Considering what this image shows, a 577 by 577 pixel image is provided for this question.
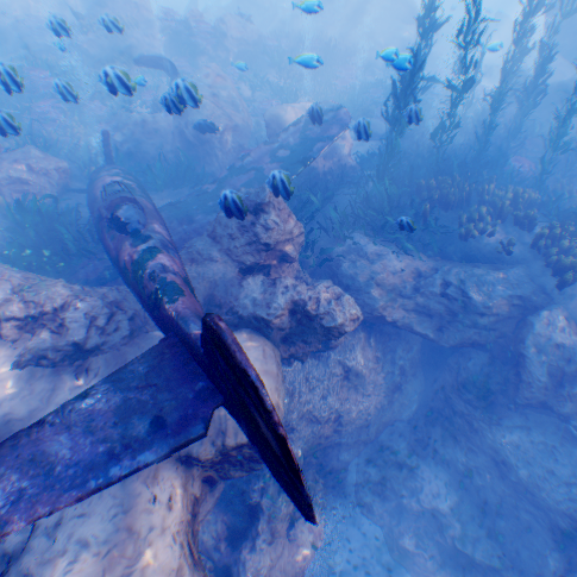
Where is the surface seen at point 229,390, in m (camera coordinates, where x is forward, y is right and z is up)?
(3.91, -0.57, -0.99)

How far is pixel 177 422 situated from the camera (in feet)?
13.0

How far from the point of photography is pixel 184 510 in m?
5.09

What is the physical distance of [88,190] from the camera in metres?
10.4

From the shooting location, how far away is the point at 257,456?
5711mm

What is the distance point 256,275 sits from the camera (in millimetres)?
7283

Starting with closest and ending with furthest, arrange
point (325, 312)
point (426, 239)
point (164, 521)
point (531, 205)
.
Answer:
point (164, 521) < point (325, 312) < point (426, 239) < point (531, 205)

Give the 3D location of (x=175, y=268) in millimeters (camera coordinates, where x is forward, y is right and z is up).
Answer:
(5988, -1707, 334)

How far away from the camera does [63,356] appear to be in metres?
6.47

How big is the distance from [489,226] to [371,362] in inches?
190

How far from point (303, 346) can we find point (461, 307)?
424 cm

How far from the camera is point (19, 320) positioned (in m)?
6.51

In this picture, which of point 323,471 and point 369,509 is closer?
point 323,471

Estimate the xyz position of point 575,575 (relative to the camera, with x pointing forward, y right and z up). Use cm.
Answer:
(823, 618, -612)

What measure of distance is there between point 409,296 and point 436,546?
6.88 metres

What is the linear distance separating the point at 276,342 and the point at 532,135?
1506cm

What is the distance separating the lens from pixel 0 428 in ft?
18.2

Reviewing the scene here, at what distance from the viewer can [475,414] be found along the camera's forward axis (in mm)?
10019

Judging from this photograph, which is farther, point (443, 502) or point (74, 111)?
point (74, 111)

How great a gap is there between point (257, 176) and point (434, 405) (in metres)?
8.30

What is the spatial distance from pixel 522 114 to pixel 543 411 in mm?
9827

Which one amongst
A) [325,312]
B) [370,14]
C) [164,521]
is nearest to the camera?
[164,521]

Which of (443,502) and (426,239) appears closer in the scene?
(426,239)
